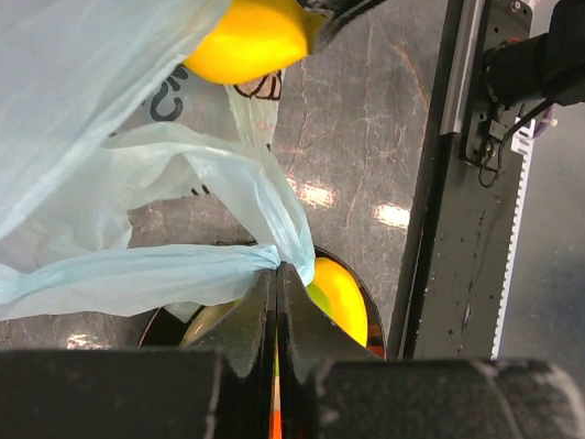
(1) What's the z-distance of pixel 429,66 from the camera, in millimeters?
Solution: 445mm
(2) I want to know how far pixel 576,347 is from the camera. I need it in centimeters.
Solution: 56.7cm
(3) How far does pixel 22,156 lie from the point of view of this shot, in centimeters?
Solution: 26.9cm
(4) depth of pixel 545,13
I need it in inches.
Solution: 20.8in
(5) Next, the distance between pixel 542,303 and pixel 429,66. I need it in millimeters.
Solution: 322mm
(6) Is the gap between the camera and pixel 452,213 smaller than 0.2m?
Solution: no
